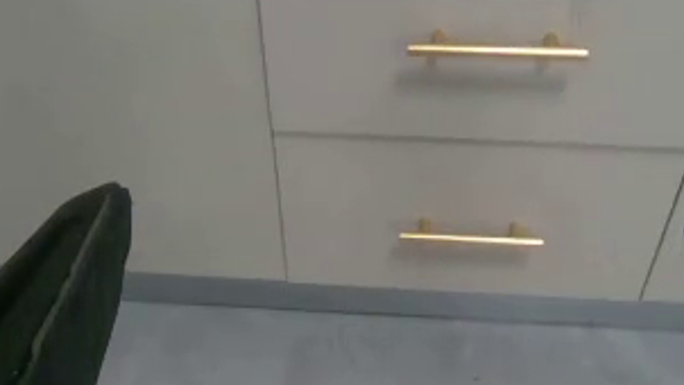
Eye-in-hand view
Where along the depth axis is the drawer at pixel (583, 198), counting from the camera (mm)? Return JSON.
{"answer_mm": 709}
